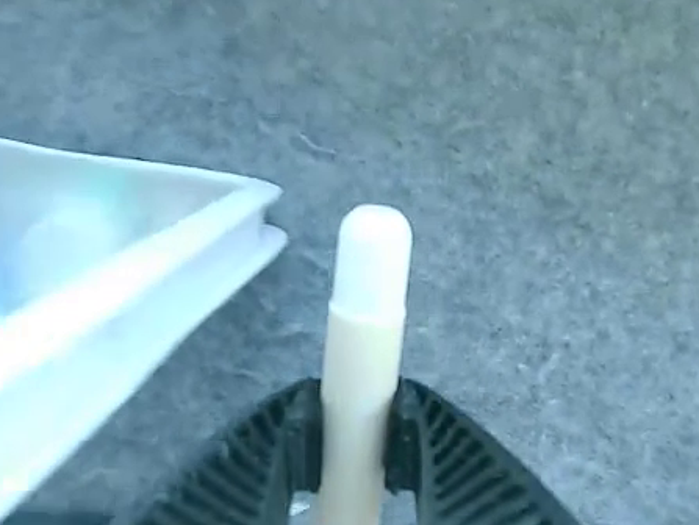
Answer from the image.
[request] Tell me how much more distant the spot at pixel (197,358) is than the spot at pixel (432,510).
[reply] 6 inches
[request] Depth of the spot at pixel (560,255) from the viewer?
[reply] 9 inches
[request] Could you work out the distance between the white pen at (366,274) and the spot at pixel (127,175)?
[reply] 6 inches
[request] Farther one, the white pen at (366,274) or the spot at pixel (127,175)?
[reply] The spot at pixel (127,175)
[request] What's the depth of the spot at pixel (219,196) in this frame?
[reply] 9 inches
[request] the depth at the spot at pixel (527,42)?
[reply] 10 inches
